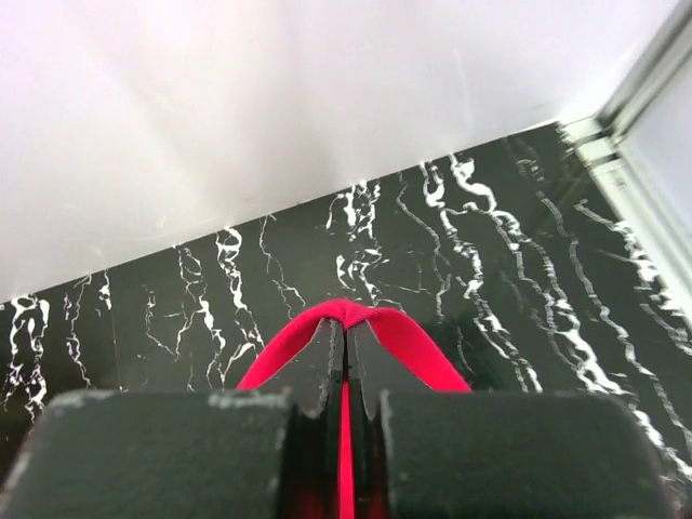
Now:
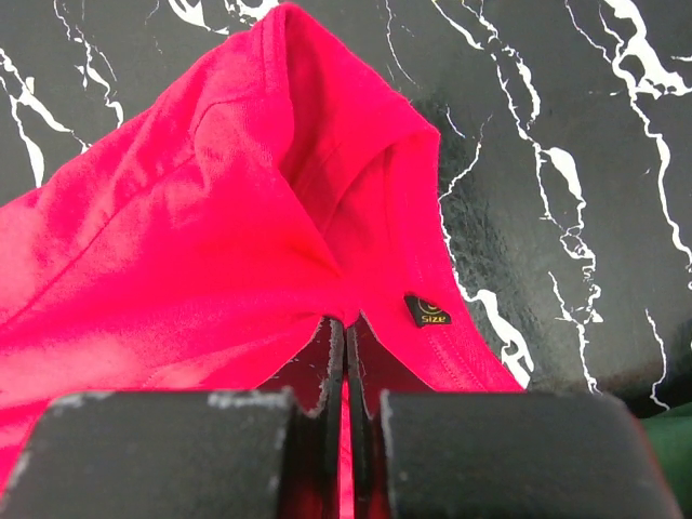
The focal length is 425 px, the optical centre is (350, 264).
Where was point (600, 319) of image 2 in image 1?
out of view
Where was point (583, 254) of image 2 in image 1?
hidden
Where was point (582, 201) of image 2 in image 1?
hidden
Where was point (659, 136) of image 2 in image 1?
hidden
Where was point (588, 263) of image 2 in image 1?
hidden
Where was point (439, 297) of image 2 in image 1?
hidden
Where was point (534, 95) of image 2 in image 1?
[537, 385]
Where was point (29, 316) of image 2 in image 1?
hidden
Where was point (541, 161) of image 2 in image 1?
hidden
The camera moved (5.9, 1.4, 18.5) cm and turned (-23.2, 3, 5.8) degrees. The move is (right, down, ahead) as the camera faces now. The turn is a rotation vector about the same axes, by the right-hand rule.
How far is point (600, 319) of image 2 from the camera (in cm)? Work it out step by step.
Match in image 1: out of view, so can't triangulate
Estimated depth ≈ 19.7 cm
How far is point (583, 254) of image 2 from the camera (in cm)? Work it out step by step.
Match in image 1: hidden, so can't triangulate
Estimated depth ≈ 19.6 cm
